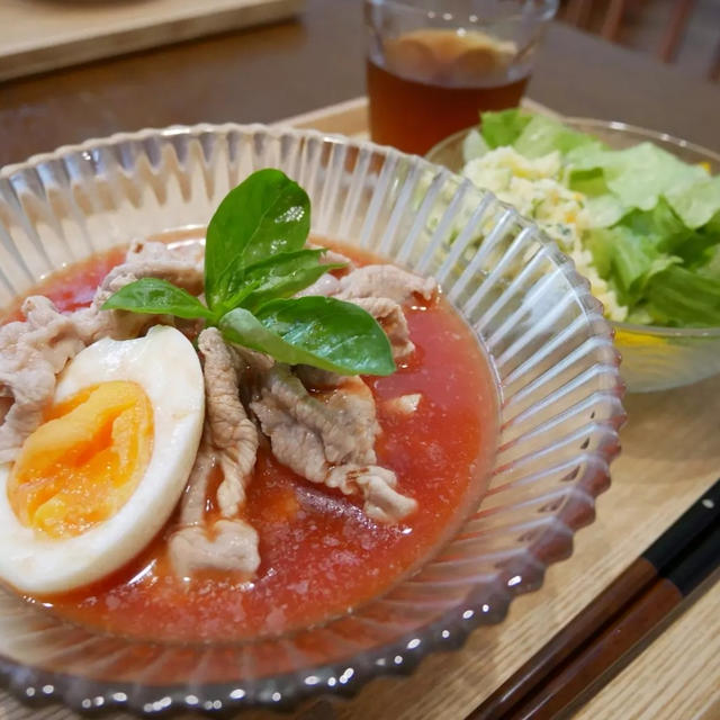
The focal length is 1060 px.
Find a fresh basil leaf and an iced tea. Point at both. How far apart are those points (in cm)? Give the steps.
Fresh basil leaf: pixel (314, 335), depth ≈ 27.5 cm
Iced tea: pixel (439, 84), depth ≈ 46.2 cm
Difference in the image plane ≈ 12.2 cm
Depth difference = 46.2 - 27.5 = 18.7 cm
Total distance = sqrt(difference in the image plane^2 + depth difference^2) = sqrt(12.2^2 + 18.7^2) = 22.3 cm
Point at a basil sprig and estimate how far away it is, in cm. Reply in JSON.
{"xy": [269, 286], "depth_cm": 29.6}
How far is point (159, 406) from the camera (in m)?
0.283
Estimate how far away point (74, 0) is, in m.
0.583
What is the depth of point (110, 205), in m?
0.378
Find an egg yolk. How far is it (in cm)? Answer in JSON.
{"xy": [83, 459], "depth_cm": 27.5}
